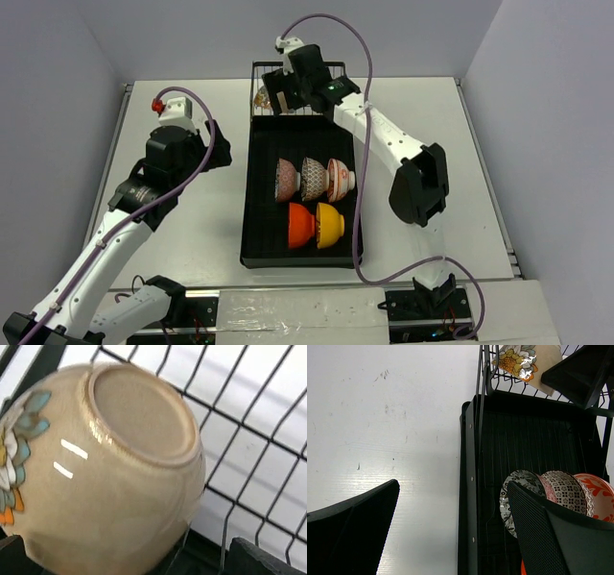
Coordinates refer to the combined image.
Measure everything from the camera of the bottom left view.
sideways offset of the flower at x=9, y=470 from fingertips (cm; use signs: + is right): -4.9
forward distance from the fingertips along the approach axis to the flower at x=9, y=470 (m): 0.025
